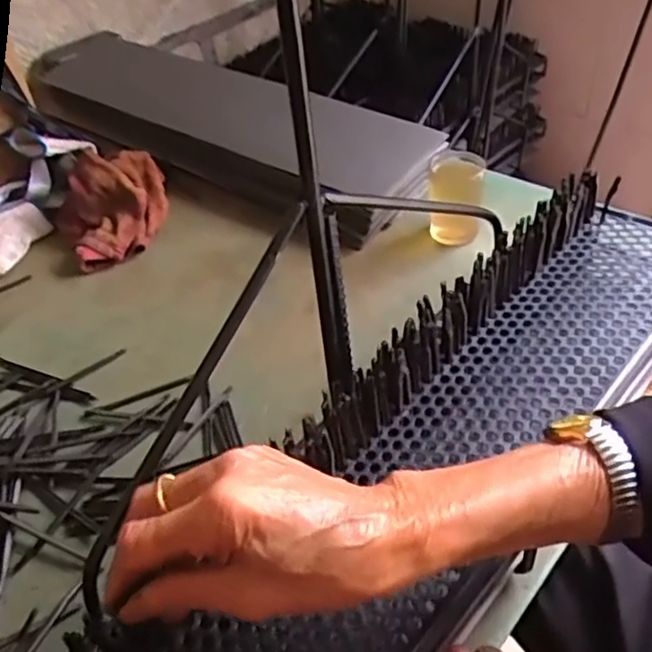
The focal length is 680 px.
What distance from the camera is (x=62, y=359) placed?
657mm

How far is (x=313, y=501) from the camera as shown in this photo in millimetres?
293

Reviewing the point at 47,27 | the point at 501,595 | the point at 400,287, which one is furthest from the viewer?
the point at 47,27

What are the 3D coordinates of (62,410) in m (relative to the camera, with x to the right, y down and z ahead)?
(-0.236, 0.076, 0.609)

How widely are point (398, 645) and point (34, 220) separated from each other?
0.675 m

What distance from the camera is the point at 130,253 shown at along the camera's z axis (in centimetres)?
76.5

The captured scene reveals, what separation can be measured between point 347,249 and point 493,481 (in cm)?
46.9

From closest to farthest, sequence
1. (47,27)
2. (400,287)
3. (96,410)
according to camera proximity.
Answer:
(96,410), (400,287), (47,27)

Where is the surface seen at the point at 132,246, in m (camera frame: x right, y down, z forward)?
(-0.218, -0.089, 0.766)

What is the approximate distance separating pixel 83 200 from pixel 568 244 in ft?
1.757

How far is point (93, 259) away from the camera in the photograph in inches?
29.58

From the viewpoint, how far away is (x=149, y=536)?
28.8cm

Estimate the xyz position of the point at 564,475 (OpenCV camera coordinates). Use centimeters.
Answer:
(11.3, 7.1, 32.3)

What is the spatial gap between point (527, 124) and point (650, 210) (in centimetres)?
61.2

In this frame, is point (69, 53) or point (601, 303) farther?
point (69, 53)

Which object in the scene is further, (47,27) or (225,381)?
(47,27)

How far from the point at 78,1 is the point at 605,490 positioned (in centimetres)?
115.4

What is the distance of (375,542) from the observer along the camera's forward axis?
290mm

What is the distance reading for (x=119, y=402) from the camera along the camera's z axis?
0.611 metres

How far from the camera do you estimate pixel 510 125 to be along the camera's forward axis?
1404 mm

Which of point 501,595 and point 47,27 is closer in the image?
point 501,595

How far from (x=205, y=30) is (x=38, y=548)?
1266mm

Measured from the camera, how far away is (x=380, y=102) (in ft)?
4.423
